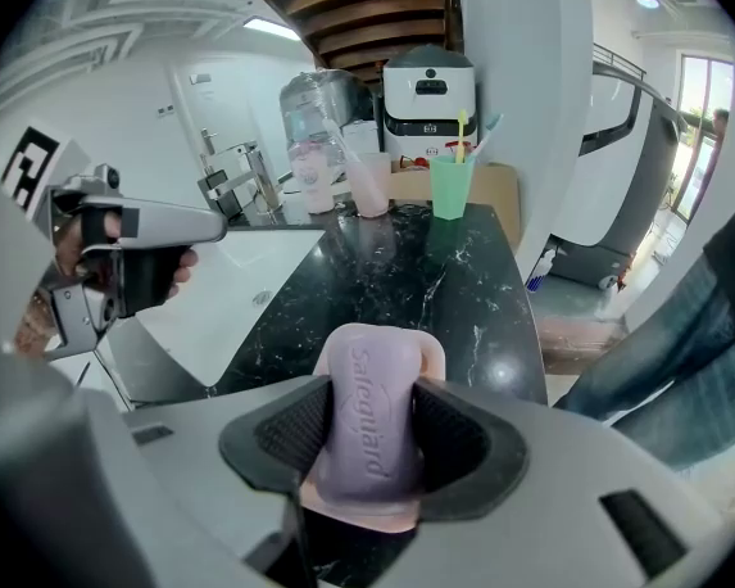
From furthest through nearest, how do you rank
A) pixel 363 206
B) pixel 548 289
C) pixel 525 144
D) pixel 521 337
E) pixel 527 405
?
pixel 548 289, pixel 525 144, pixel 363 206, pixel 521 337, pixel 527 405

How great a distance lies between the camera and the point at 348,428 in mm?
93

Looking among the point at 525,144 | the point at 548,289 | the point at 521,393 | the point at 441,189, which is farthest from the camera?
the point at 548,289

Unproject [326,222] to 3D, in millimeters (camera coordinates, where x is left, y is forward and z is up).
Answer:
(77, 343, 132)

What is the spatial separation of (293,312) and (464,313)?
0.596ft

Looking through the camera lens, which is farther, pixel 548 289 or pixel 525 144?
pixel 548 289

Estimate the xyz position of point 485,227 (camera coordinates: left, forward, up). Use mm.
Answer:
(-187, 265, 104)

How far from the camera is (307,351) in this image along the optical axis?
175 mm

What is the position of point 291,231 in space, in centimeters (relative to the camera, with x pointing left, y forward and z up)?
(15.8, 37.8, 12.8)

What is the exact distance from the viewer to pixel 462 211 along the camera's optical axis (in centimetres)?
28.4

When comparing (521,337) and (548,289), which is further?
(548,289)

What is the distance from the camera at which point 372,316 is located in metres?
0.191

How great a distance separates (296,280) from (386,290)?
4.71 inches

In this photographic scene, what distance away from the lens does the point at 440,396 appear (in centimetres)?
8.2

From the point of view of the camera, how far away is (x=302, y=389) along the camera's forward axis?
89mm

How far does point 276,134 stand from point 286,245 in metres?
3.462

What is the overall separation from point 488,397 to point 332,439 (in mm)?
84

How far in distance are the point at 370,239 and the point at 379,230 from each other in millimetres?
28

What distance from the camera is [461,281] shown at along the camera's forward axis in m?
0.202

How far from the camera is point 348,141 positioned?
2.576ft

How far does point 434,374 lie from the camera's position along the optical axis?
12.0 cm

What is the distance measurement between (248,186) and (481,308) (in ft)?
1.673

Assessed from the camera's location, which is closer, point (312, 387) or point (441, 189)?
point (312, 387)
